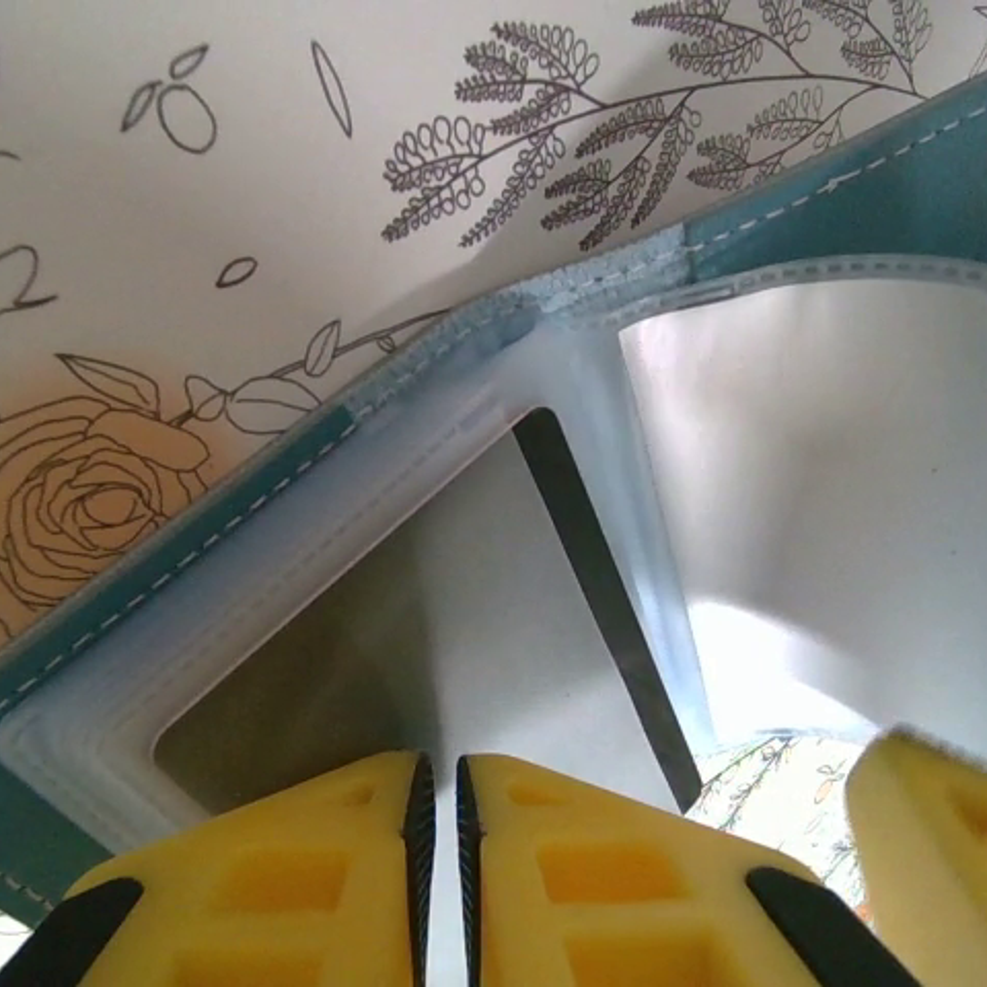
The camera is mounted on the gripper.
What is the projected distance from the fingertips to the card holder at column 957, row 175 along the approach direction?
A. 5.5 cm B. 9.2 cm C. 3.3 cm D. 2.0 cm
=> C.
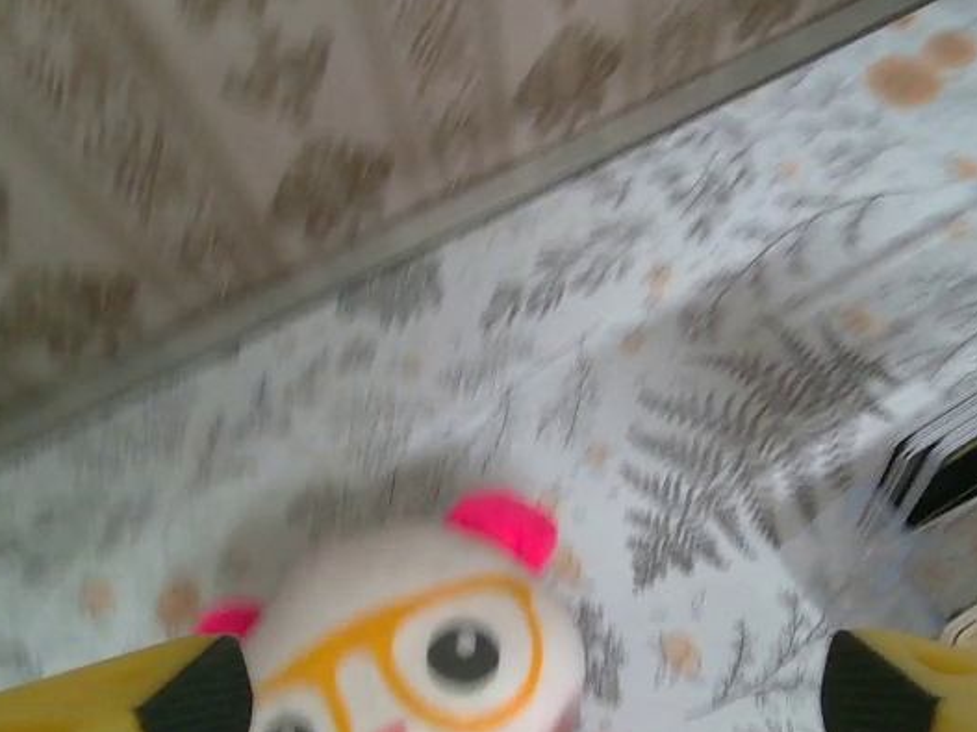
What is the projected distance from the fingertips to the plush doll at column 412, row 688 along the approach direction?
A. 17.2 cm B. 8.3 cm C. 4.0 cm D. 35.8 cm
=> B.
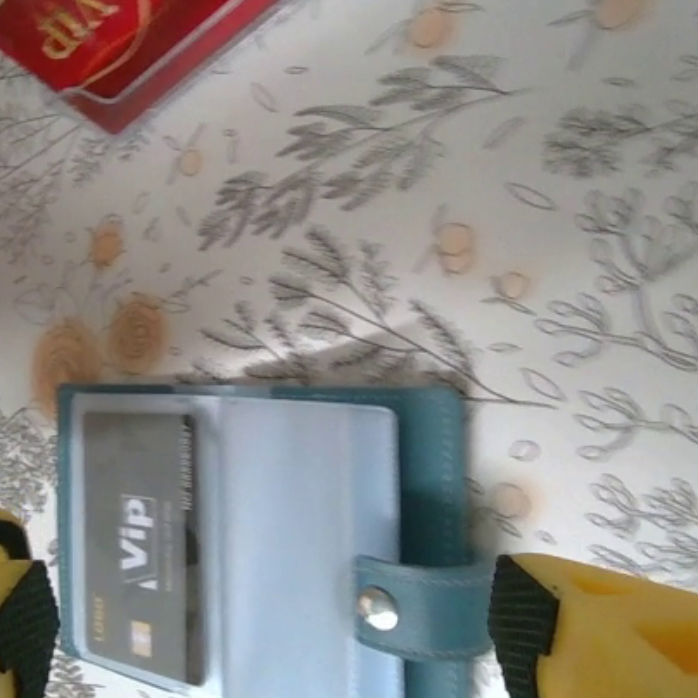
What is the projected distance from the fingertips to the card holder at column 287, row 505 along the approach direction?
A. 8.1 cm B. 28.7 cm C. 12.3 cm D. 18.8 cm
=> A.
